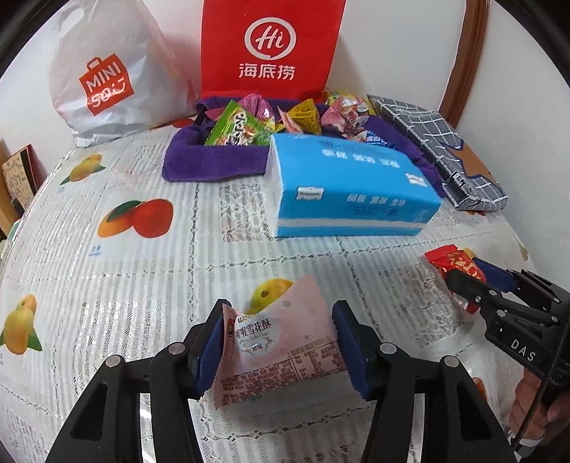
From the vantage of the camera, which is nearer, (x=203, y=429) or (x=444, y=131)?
(x=203, y=429)

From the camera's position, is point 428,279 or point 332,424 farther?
point 428,279

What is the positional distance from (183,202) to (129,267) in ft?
0.270

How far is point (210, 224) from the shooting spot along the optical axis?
18.9 centimetres

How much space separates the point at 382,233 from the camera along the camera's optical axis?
20.6 cm

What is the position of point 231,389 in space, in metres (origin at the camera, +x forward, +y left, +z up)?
(0.087, 0.026, -0.075)

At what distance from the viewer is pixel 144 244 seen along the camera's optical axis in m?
0.164

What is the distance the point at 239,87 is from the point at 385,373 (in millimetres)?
427

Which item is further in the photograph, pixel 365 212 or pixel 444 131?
pixel 444 131

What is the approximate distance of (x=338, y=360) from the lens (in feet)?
0.289

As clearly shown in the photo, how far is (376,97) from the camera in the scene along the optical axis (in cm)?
43.9

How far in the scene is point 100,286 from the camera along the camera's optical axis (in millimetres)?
131

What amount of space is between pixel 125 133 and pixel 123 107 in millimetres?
55

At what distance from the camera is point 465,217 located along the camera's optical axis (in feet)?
0.890

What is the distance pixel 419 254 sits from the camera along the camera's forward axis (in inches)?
7.94

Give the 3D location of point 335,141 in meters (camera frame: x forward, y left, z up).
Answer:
(0.197, -0.047, 0.085)

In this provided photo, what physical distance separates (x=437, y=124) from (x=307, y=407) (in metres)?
0.620

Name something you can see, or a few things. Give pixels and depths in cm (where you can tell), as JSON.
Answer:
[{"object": "fruit-print tablecloth", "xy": [138, 278], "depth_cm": 14.4}, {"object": "pink snack packet", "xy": [278, 341], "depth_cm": 9.5}, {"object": "blue tissue pack", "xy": [345, 186], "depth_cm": 15.7}, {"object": "purple cloth tray", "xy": [212, 160], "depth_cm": 21.2}, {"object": "white plastic bag", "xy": [105, 72]}, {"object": "red packet", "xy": [455, 265], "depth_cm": 15.1}]
